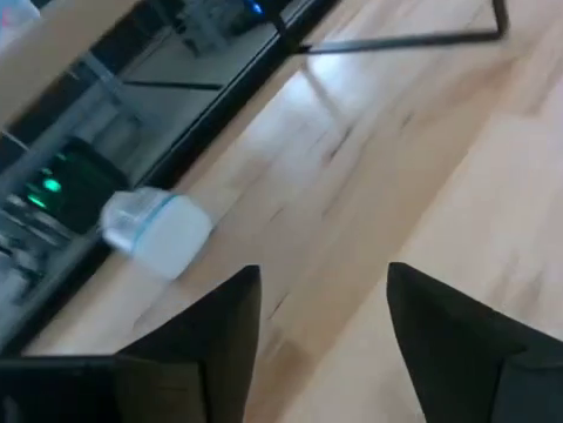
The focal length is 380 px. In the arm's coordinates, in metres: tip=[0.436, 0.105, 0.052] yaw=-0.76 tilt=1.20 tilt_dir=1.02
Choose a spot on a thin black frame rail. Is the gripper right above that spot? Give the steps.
Thin black frame rail: pixel (475, 35)
Spot straight below the gripper: (389, 363)
Offset right in the image ~ 0.100 m
Offset up in the image ~ 0.188 m
Image right, in the arm's axes = (cos(yaw), sin(yaw)) = (cos(-0.76), sin(-0.76)) = (0.725, -0.689)
Image up, in the arm's axes = (-sin(yaw), cos(yaw)) = (0.689, 0.725)
Move = offset right * image right + offset up * image up = 0.100 * (0.725, -0.689) + 0.188 * (0.689, 0.725) = (0.202, 0.067) m
New position = tip + move = (0.436, 0.105) + (0.202, 0.067) = (0.638, 0.172) m
Length of the move = sqrt(0.202**2 + 0.067**2) = 0.213 m
Lined up (within 0.02 m)? 0.213 >= 0.02, so no
